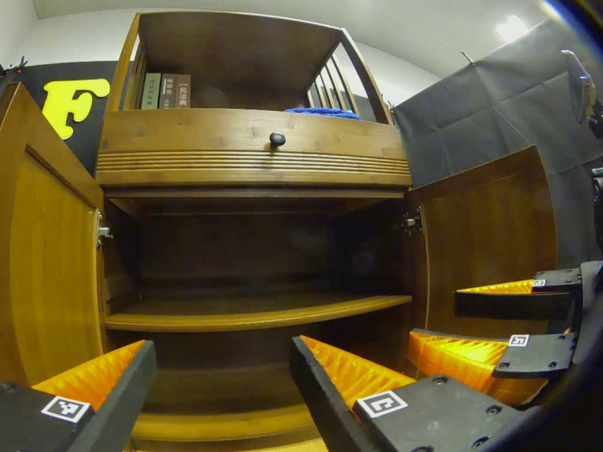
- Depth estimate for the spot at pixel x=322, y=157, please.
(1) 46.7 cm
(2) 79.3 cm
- 1
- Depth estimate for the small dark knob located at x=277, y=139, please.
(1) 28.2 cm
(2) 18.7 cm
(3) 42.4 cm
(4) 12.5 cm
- 3
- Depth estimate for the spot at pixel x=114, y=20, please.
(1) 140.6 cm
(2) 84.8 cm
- 2
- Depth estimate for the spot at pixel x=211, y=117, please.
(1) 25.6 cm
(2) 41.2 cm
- 2
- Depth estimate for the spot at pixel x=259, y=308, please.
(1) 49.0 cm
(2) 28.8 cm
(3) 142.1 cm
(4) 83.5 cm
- 1
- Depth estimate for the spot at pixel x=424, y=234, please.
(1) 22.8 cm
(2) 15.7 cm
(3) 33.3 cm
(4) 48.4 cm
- 4
